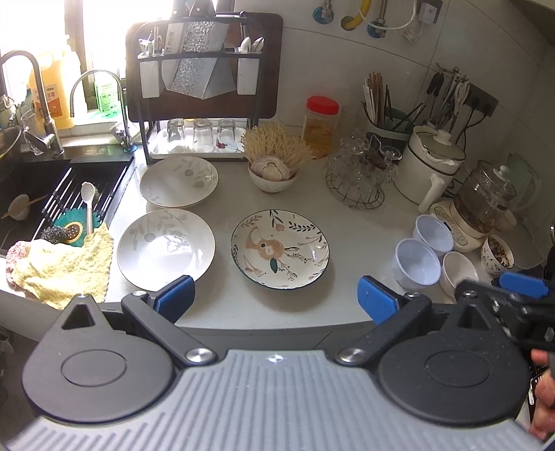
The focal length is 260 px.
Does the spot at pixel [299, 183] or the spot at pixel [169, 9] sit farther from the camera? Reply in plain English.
The spot at pixel [299, 183], it's more distant.
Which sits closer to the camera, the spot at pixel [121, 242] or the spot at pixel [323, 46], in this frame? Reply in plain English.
Pretty sure it's the spot at pixel [121, 242].
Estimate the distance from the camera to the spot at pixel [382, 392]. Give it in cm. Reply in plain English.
4.4 centimetres.
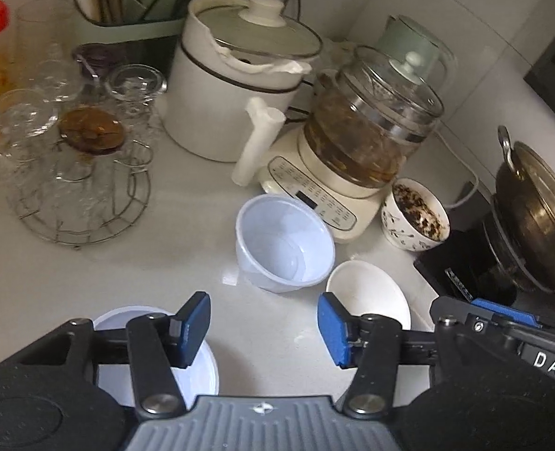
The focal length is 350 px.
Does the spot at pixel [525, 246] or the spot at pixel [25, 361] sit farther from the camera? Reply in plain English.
The spot at pixel [525, 246], it's more distant.
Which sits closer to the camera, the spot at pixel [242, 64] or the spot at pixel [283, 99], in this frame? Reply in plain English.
Pretty sure it's the spot at pixel [242, 64].
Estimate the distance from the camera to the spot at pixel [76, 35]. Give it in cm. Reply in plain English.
32.2 centimetres.
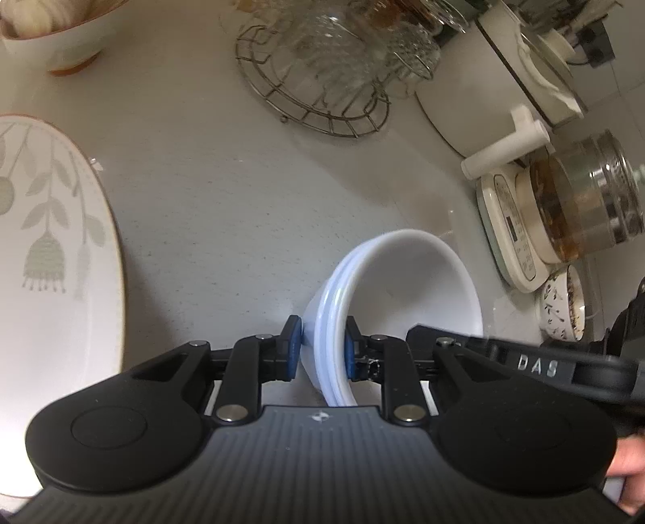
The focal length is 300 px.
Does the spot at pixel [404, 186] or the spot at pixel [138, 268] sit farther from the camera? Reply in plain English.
The spot at pixel [404, 186], it's more distant.
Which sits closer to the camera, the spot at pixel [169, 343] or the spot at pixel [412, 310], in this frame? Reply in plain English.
Pretty sure it's the spot at pixel [169, 343].
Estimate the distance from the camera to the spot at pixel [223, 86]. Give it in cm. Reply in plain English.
20.4 centimetres.
